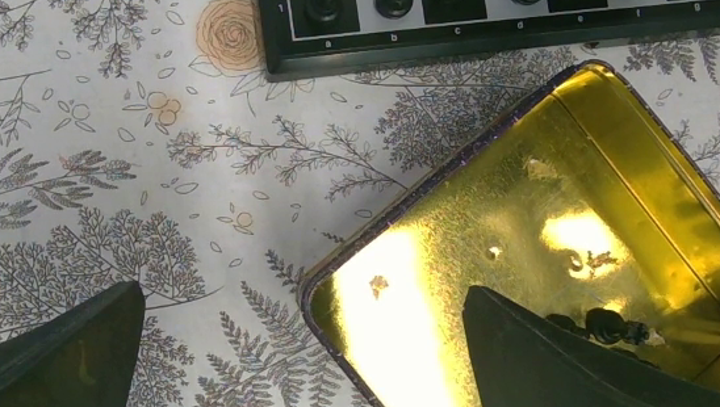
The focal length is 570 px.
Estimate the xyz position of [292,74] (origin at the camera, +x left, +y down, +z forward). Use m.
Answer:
(0.033, -0.062, 0.275)

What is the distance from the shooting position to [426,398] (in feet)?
0.910

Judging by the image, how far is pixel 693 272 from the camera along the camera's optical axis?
0.304m

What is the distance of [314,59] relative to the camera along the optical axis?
0.879 feet

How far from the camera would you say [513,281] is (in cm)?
29.0

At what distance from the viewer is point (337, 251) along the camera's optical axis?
0.271 meters

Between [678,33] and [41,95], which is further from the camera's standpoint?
[678,33]

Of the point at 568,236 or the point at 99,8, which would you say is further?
the point at 568,236

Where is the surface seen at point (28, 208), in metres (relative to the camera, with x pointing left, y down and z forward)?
(0.158, 0.002, 0.256)

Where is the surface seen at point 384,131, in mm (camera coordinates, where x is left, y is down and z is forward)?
(-11, -36, 288)

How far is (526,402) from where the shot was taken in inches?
4.27

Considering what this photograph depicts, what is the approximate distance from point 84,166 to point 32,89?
0.045 metres

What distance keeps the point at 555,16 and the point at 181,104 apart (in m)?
0.189

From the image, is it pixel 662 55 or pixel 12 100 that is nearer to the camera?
pixel 12 100

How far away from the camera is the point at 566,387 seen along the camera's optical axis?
0.304ft

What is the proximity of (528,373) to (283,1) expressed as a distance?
215 millimetres

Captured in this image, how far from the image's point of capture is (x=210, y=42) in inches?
10.90

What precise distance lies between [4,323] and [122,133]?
0.347 ft

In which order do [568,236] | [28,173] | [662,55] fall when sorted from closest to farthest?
[28,173]
[568,236]
[662,55]

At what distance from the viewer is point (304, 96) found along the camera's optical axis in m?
0.283

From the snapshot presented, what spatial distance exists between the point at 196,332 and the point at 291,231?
0.067m

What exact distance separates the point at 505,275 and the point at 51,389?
23.5 centimetres

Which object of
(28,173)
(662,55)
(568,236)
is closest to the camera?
(28,173)
